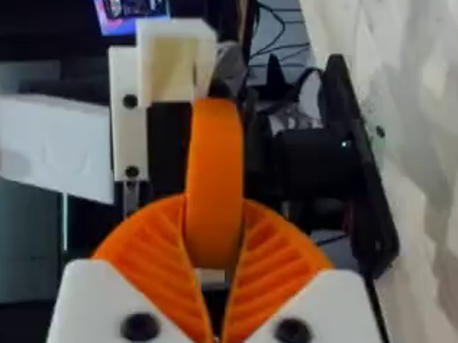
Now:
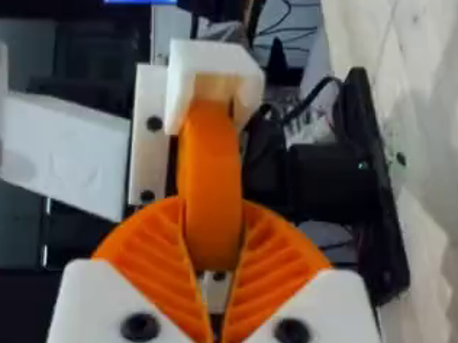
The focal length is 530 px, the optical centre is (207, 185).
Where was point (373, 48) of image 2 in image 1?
[347, 34]
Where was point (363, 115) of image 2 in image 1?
[343, 97]
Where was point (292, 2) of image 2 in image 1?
[284, 19]
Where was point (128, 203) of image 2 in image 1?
[115, 180]
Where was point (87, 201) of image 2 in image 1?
[80, 187]
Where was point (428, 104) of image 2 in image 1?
[398, 75]
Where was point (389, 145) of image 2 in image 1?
[369, 121]
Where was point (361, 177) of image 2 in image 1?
[345, 154]
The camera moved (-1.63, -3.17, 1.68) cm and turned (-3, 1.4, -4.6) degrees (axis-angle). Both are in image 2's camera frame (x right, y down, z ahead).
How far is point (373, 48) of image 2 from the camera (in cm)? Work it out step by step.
Match in image 1: (347, 34)
Lens distortion: small
Without the rotation = (347, 34) rotated by (3, -1.4, 4.6) degrees = (348, 16)
Shift in y = 16 - 48 = -32 px
Pixels from centre = 16 - 185 = -169 px
Depth = (focal length * move down - pixels from centre * move ahead) / shift = (530 * (-3.17) - (-169) * 1.68) / (-32) = (-1680.1 - (-283.92)) / (-32) = -1396.18 / (-32) = 43.6 cm
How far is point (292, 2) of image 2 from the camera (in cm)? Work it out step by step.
Match in image 1: (284, 19)
Lens distortion: small
Without the rotation = (284, 19) rotated by (3, -1.4, 4.6) degrees = (286, -5)
Shift in y = -5 - 2 = -7 px, too small to triangulate
Depth: about 228.9 cm
